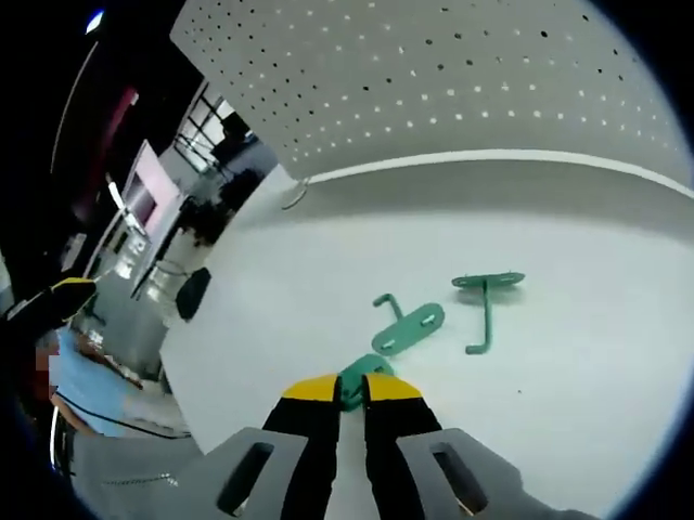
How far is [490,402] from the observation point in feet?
0.28

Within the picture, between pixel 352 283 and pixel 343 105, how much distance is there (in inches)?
7.26

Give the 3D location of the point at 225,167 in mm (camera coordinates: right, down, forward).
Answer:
(-1484, -1189, 2226)

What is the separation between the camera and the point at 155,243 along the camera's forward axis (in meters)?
0.46

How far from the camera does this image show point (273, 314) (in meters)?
0.21

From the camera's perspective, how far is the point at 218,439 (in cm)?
14.8

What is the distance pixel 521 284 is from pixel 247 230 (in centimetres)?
39.1

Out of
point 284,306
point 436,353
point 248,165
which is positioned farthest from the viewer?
point 248,165

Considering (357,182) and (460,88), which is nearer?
(460,88)

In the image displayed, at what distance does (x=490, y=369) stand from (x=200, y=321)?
35.7 cm

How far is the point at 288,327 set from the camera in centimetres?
18.7

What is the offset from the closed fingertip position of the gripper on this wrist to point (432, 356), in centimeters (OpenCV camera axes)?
(3.4, -0.5, -1.0)

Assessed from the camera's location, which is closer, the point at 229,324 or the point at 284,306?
the point at 284,306

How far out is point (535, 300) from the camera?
0.330 ft

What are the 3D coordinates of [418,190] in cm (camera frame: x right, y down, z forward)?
(6.4, -7.4, 20.4)

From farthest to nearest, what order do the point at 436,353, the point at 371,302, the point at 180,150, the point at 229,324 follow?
1. the point at 180,150
2. the point at 229,324
3. the point at 371,302
4. the point at 436,353

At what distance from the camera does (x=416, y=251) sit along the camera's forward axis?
0.17m

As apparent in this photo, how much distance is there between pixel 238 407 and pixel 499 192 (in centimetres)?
29.3

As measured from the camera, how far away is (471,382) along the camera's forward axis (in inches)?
3.85

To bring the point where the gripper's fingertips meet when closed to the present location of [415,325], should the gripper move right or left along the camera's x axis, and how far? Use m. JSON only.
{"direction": "right", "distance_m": 0.024}

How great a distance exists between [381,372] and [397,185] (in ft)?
0.59

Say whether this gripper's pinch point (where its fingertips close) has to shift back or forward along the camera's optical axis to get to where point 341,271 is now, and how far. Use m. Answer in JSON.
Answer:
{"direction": "forward", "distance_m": 0.066}

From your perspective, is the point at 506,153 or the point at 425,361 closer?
the point at 425,361

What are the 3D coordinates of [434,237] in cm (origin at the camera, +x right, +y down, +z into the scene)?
(6.2, -2.3, 16.4)

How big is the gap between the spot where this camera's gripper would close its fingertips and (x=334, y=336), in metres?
0.04

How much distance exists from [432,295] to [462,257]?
34 millimetres

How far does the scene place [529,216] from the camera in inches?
5.05
